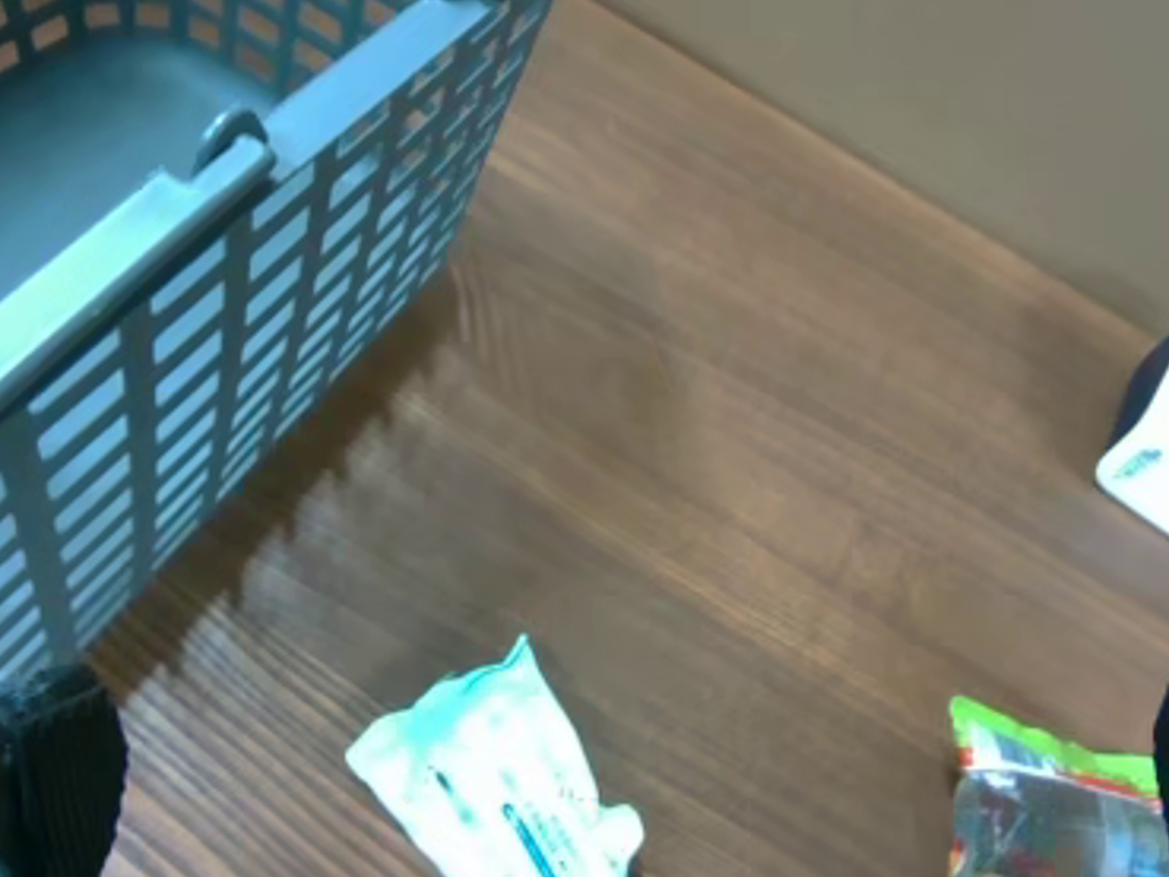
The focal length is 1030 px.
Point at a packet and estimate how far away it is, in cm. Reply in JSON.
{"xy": [470, 764], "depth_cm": 40.4}
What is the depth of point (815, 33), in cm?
70.6
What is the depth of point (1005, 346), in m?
0.68
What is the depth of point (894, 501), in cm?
57.9
